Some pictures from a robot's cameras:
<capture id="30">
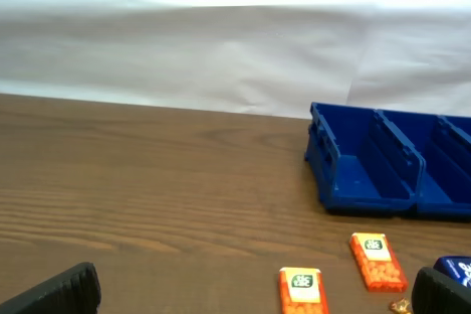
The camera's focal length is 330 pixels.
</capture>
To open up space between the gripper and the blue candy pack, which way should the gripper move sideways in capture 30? left
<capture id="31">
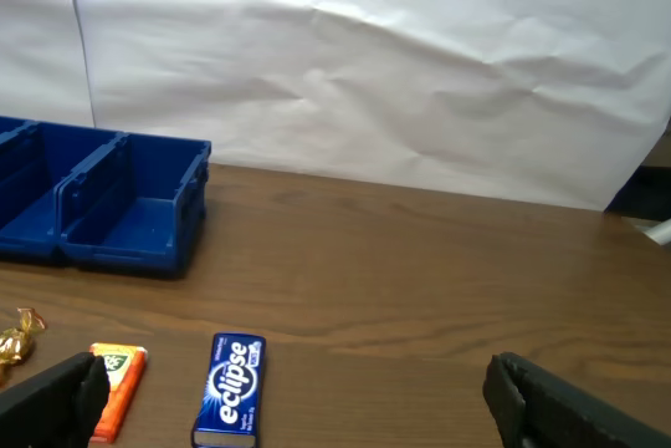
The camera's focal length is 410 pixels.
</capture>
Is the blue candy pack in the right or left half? left
